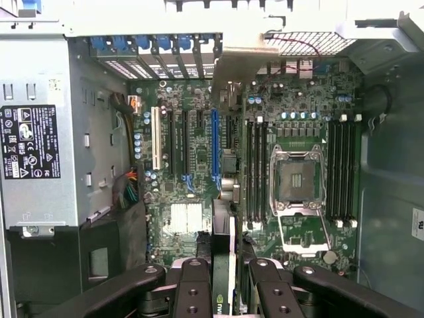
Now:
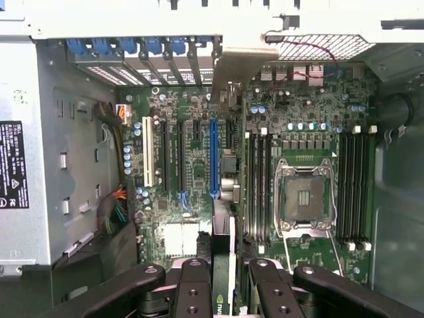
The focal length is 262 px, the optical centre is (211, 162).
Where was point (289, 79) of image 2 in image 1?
[283, 73]
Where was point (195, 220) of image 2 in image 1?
[198, 201]
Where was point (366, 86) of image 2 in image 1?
[353, 79]
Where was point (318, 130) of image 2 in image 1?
[309, 119]
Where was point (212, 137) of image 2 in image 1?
[213, 125]
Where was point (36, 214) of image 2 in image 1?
[66, 183]
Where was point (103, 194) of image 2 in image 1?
[117, 174]
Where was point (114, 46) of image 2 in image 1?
[130, 42]
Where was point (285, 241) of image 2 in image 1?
[279, 219]
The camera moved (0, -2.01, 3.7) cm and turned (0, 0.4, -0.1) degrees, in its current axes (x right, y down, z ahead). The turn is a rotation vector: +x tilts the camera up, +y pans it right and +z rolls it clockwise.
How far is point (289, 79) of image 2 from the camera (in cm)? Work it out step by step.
In image 1: (283, 73)
Lens distortion: small
Corrected for the turn = (283, 73) rotated by (0, -0.4, 0.1) degrees = (281, 73)
Disparity in x = 281 - 289 = -8 px, too small to triangulate
Estimated depth ≈ 30.4 cm
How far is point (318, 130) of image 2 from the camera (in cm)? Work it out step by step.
In image 1: (309, 119)
Lens distortion: small
Corrected for the turn = (309, 119) rotated by (0, -0.4, 0.1) degrees = (307, 119)
Disparity in x = 307 - 318 = -11 px
Pixels from centre = 307 - 211 = 96 px
Depth = (focal length × move right - pixels from centre × move ahead) / disparity = (262 × 0 - 96 × 3.7) / (-11) = (0 - 355.2) / (-11) = -355.2 / (-11) = 32.3 cm
